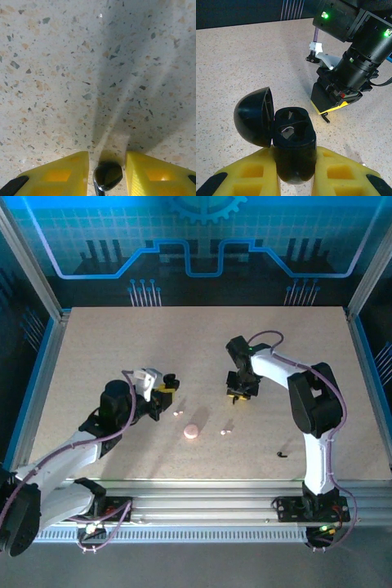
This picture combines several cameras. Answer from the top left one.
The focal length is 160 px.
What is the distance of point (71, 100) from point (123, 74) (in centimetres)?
3.0

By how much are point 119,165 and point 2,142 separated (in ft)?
0.253

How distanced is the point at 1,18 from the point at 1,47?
1.3cm

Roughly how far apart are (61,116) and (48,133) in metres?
0.016

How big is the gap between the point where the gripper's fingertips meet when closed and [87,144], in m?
0.014

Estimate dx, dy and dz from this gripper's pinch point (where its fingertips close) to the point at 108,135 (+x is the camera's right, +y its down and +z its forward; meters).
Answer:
(0.001, -0.015, -0.004)

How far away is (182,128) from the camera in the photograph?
0.256 ft

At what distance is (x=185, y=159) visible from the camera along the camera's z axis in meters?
0.084

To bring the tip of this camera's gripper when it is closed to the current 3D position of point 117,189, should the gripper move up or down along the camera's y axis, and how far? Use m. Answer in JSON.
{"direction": "down", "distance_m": 0.024}

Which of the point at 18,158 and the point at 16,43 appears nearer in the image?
the point at 16,43

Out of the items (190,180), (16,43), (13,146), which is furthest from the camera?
(13,146)

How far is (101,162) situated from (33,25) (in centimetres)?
8.2

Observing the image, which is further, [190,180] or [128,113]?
[128,113]

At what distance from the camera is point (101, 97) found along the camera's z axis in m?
0.080

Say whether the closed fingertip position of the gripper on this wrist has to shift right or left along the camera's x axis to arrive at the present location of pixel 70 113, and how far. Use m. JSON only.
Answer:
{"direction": "left", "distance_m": 0.020}

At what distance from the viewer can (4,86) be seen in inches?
3.51

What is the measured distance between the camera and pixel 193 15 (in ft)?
0.196

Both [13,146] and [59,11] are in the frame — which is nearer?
[59,11]

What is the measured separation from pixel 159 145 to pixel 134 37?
57mm

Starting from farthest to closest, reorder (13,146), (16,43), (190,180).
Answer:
(13,146) > (16,43) > (190,180)

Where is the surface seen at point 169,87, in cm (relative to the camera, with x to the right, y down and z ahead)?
(3.3, -0.5, 7.2)

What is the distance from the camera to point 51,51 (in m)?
0.076

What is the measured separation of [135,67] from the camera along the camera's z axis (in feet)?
0.234

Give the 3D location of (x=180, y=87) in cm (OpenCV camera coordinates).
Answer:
(3.7, -0.5, 7.1)

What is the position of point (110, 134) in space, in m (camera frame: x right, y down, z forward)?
(0.007, 0.020, 0.087)

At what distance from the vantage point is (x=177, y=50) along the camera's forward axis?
0.065m

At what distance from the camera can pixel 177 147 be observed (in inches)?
3.24
